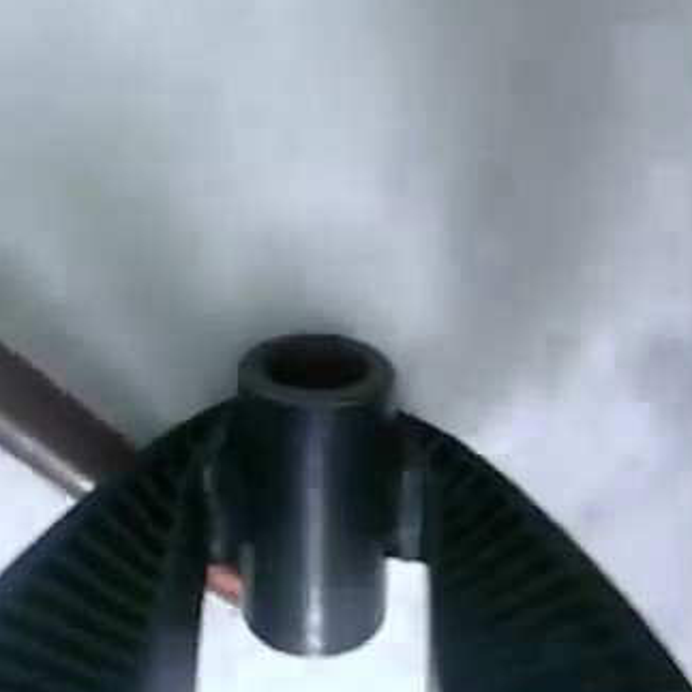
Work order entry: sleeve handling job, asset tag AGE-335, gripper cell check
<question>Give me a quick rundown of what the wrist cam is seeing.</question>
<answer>Two dark ribbed gripper fingers come in from the bottom, with a black hollow cylinder between them. A brown rod-like object runs in from the left, and a bit of something reddish shows behind the fingers. The background is a blurry pale grey and white surface.</answer>
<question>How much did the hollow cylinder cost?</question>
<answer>Can't tell from a photo.</answer>
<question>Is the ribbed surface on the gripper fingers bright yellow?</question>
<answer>No, it's black.</answer>
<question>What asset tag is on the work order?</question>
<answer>The asset tag is AGE-335.</answer>
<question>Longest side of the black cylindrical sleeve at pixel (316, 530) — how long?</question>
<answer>42 mm.</answer>
